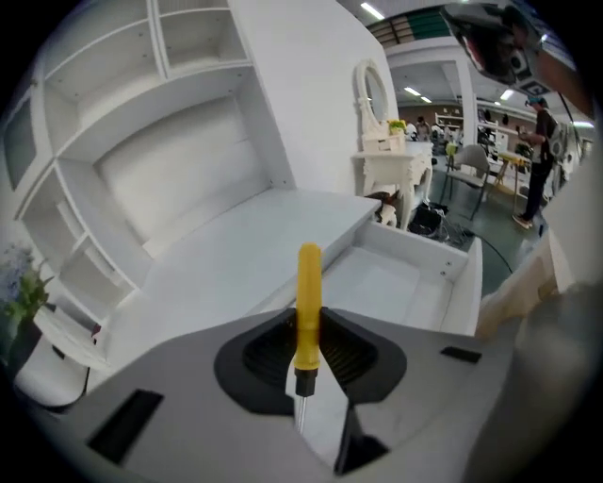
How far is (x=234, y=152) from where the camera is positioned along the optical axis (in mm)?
581

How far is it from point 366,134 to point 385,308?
50.15 inches

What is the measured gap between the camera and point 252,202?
611 millimetres

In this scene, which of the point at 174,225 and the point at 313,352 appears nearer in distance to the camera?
the point at 313,352

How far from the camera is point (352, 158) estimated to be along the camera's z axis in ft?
3.46

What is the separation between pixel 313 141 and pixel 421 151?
0.83 meters

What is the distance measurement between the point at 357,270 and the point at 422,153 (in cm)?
112.9

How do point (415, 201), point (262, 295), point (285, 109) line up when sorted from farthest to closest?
point (415, 201)
point (285, 109)
point (262, 295)

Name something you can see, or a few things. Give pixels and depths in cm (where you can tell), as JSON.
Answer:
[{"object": "drawer", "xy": [461, 274]}, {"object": "screwdriver", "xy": [308, 292], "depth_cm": 10.4}]

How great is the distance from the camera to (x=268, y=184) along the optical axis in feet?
2.35

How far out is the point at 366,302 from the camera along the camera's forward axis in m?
0.26

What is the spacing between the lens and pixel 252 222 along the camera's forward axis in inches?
16.76

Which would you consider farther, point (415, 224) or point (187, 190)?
point (415, 224)

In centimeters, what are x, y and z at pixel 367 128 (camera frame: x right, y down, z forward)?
(52.3, -92.4, 94.1)

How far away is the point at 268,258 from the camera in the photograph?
265 mm

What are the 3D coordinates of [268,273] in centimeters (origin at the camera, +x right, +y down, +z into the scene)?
(-6.0, 5.6, 23.3)

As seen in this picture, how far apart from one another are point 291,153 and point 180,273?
78.1cm

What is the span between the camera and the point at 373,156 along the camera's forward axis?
0.91 metres
